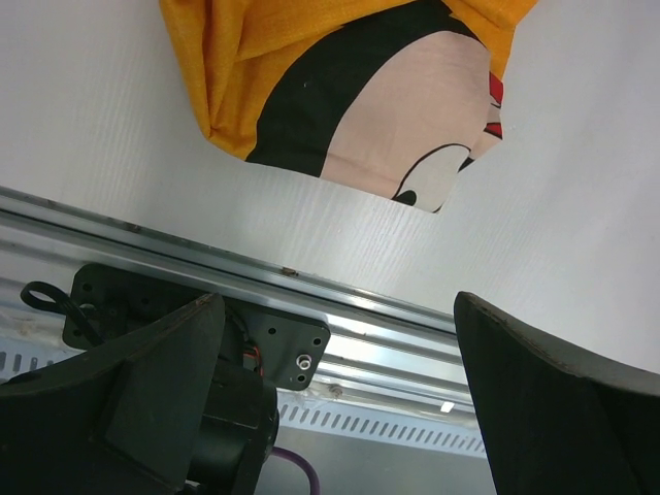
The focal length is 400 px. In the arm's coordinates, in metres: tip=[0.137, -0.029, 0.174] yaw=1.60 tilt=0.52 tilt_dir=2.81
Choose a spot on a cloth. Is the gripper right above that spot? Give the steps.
Cloth: at (367, 95)
Where the gripper would land: (295, 192)
Gap right in the image ≈ 0.045 m
Gap up in the image ≈ 0.068 m
Image right, in the arm's axes = (cos(yaw), sin(yaw)) = (cos(1.60), sin(1.60)) = (-0.029, 1.000)
Image up, in the arm's axes = (-sin(yaw), cos(yaw)) = (-1.000, -0.029)
Move = gap right · image right + gap up · image up = 0.045 · (-0.029, 1.000) + 0.068 · (-1.000, -0.029) = (-0.069, 0.043) m
Goal = tip + move = (0.137, -0.029) + (-0.069, 0.043) = (0.068, 0.014) m
Length of the move = √((-0.069)² + 0.043²) = 0.081 m
Lined up (within 0.02 m)? 0.081 ≥ 0.02, so no
